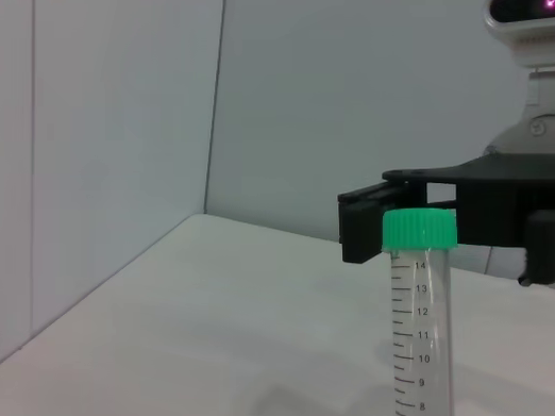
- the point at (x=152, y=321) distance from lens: 0.595 m
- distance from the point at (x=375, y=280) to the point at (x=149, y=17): 0.378 m
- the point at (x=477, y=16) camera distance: 0.743 m
